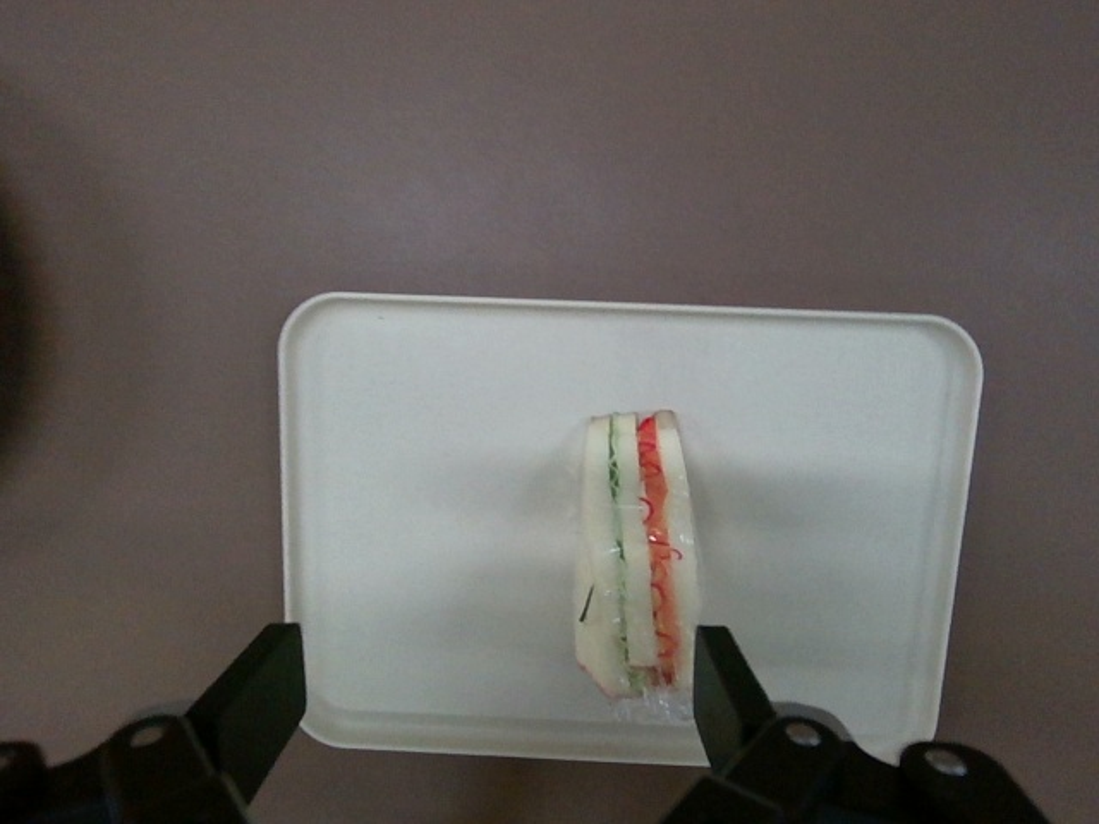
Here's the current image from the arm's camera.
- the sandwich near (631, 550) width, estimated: 5.9 centimetres
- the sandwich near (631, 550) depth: 31.3 centimetres
